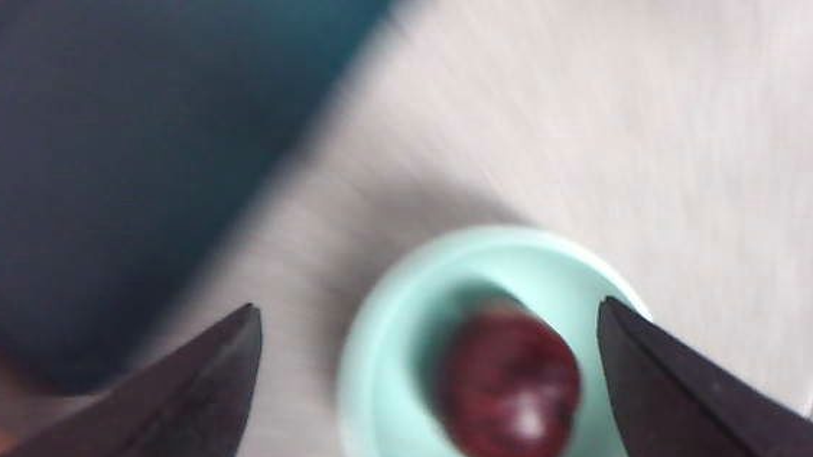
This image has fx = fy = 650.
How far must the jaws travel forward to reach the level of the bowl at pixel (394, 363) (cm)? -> 13.2
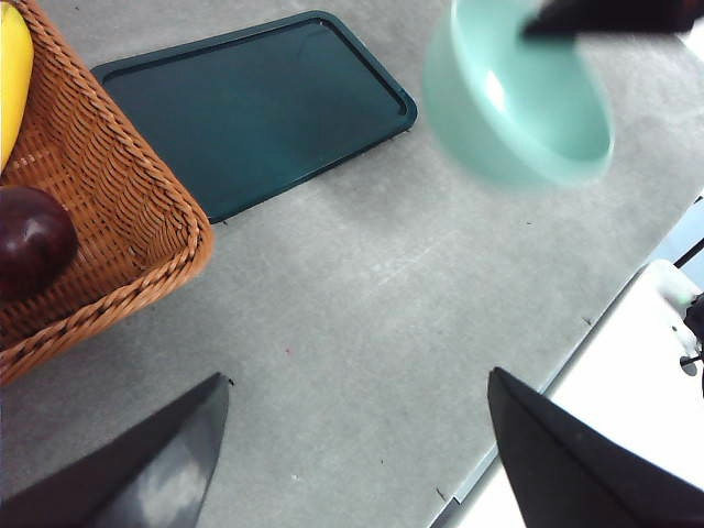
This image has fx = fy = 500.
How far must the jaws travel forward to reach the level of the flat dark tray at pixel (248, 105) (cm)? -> 35.3
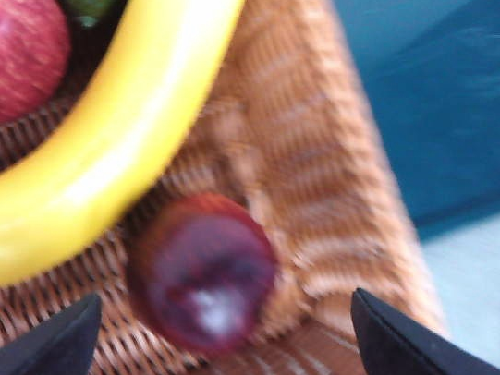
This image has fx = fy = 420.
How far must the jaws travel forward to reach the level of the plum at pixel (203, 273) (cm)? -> 2.3
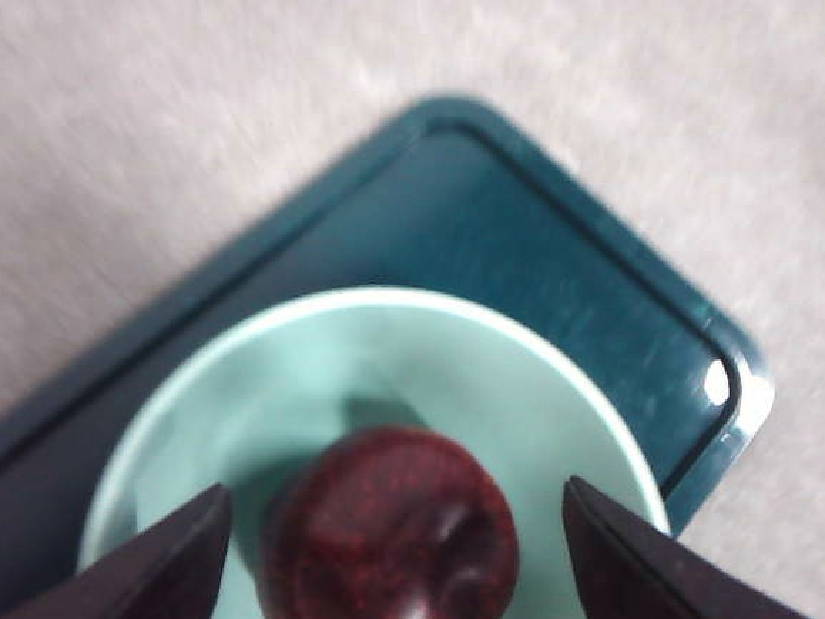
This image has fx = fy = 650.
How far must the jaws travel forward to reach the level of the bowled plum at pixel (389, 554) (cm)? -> 0.5
